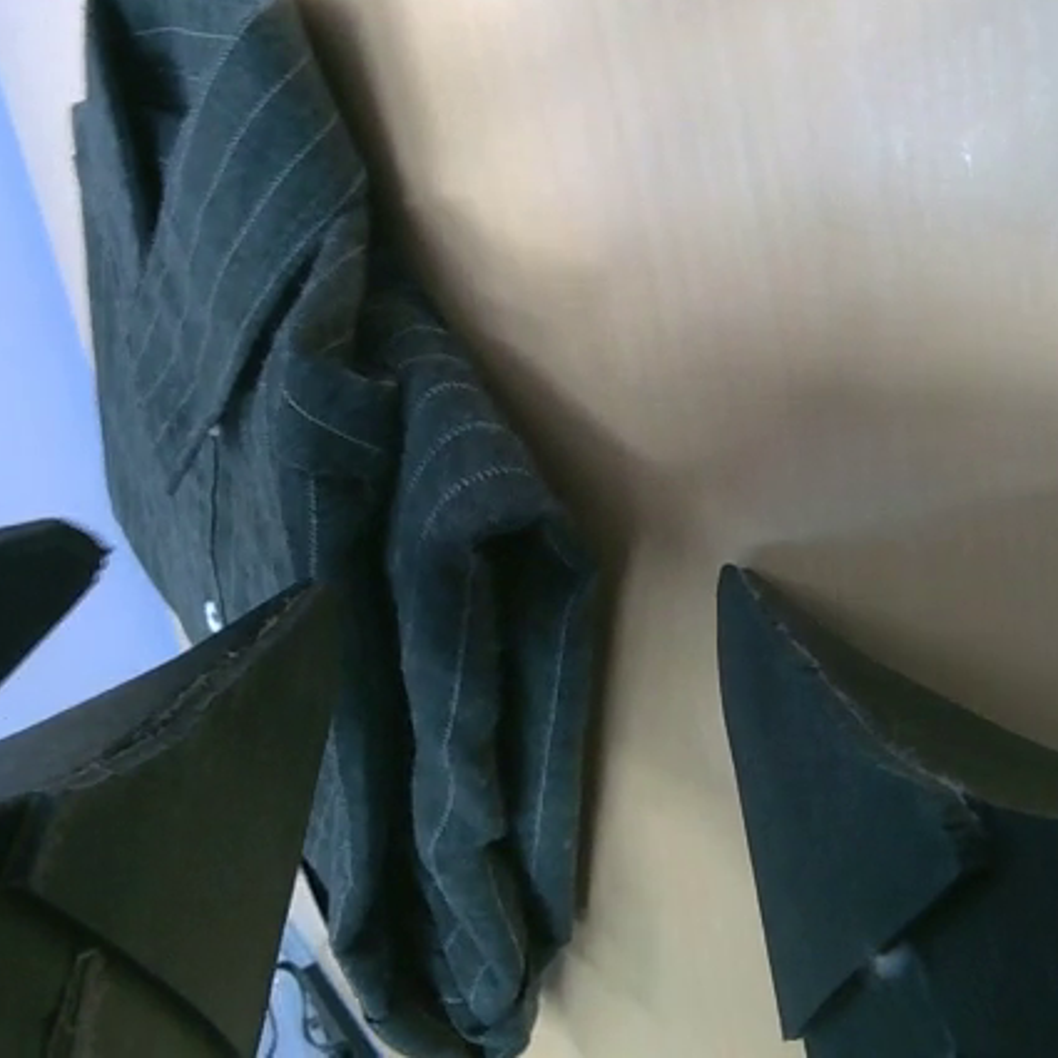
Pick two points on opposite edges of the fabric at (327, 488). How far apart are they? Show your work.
Physical size ≈ 27.3 cm
Opposite edges: (87, 7), (557, 947)
Size in the image = √((557 - 87)² + (947 - 7)²) = 1051 px
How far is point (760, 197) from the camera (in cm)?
12.3
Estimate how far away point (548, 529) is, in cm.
16.1
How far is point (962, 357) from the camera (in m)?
0.105
